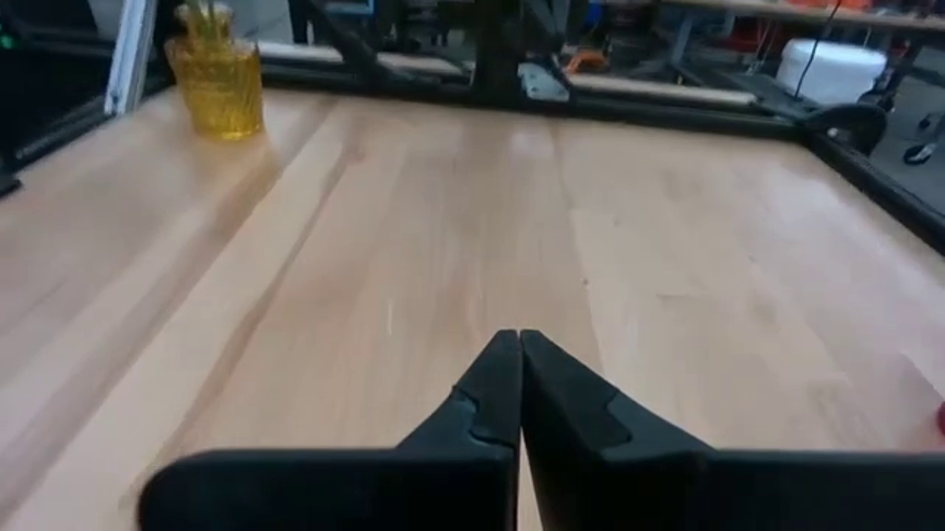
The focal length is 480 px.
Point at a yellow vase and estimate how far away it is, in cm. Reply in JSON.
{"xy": [214, 59], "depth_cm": 40.1}
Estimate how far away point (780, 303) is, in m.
0.313
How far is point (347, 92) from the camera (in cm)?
55.0
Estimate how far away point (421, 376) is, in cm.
23.9
